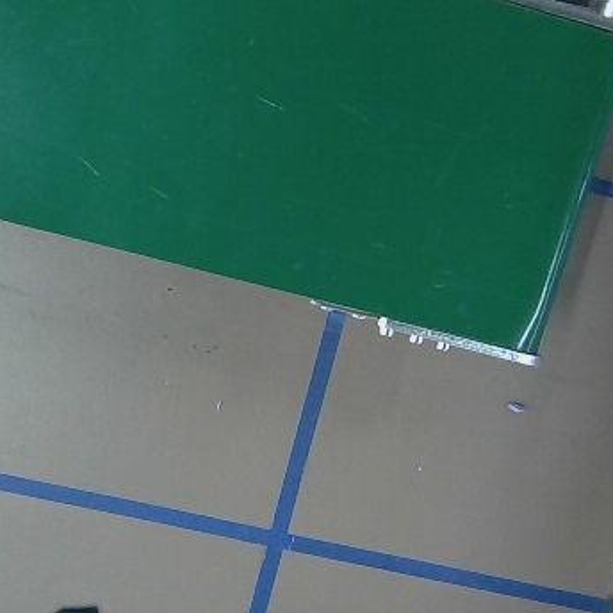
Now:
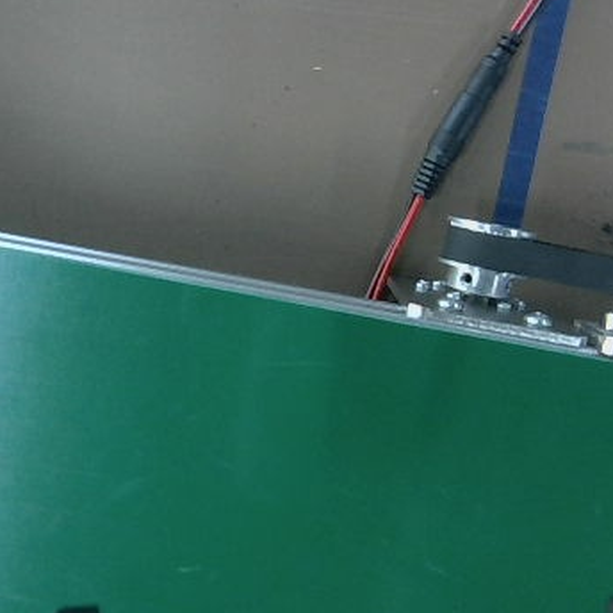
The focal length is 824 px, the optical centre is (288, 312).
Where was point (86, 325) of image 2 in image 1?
out of view
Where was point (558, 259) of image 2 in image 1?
out of view
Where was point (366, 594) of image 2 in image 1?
[325, 143]
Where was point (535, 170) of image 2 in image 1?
out of view
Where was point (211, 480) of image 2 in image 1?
[233, 59]
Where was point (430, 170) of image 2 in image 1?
out of view
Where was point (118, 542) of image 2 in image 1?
[171, 97]
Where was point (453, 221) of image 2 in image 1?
out of view
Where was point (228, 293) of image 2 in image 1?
out of view
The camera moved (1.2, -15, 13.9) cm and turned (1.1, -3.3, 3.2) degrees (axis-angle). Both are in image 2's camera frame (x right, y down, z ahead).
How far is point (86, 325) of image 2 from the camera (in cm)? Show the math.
Same point in image 1: out of view, so can't triangulate
Depth by eye ≈ 22.0 cm
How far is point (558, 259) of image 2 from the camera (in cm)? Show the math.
Same point in image 1: out of view, so can't triangulate
Depth by eye ≈ 23.8 cm
